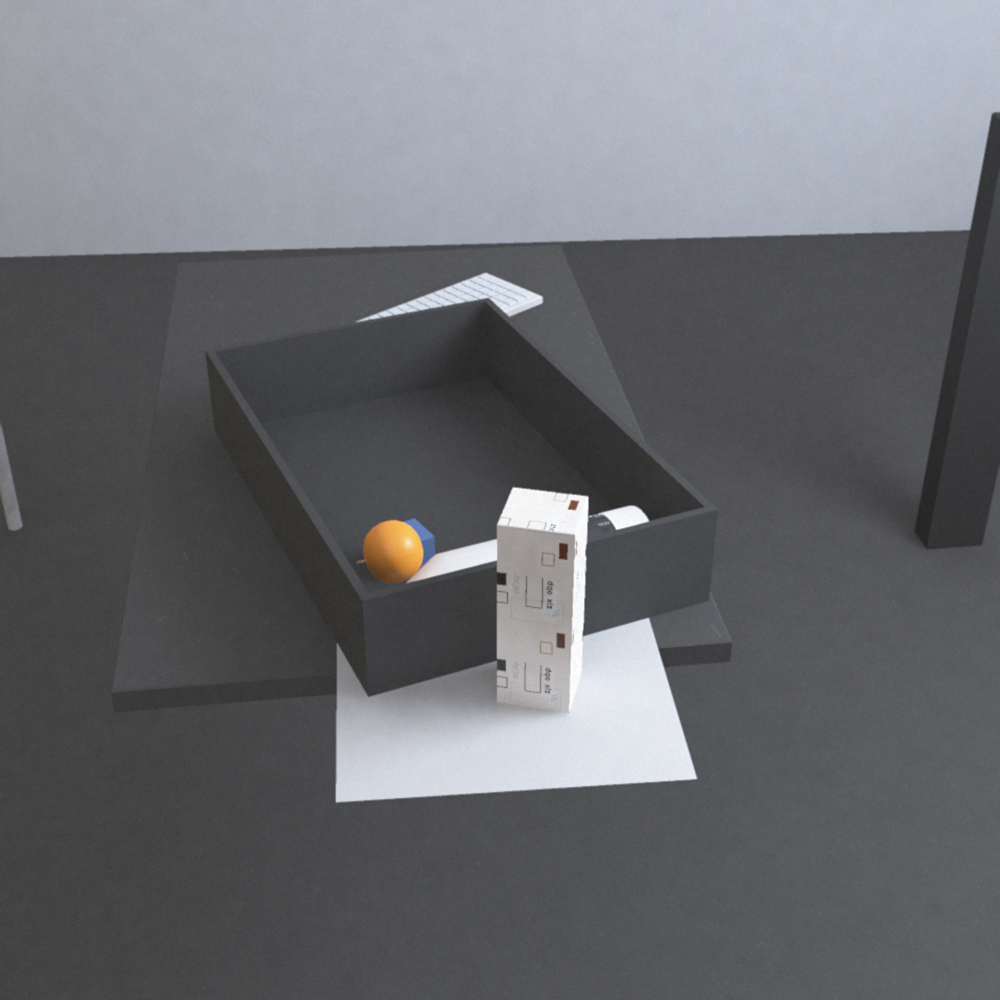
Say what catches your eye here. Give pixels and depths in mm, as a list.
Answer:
- box [540, 598]: 1357 mm

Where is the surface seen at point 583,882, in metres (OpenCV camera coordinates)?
(0.124, 0.570, 2.133)

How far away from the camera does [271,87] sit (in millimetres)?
3967

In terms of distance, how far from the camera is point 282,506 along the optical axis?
1620 mm

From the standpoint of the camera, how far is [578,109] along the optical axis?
13.336 ft

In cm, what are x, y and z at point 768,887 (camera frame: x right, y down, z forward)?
(39.9, 57.5, 212.5)

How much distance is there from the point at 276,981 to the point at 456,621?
0.808 meters

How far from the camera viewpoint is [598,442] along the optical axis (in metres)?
1.735

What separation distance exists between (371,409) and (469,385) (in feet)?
0.493

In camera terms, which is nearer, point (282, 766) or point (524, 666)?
point (524, 666)

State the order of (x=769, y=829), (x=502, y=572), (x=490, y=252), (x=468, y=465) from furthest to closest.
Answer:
(x=490, y=252)
(x=769, y=829)
(x=468, y=465)
(x=502, y=572)

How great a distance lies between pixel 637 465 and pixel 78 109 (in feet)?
9.371

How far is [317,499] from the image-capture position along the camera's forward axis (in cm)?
175.7

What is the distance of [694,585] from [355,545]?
398mm

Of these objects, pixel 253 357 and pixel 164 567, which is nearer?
pixel 164 567

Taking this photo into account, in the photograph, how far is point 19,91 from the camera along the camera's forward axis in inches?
154.35

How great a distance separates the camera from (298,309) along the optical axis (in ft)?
7.339

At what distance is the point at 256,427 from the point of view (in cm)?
167.1
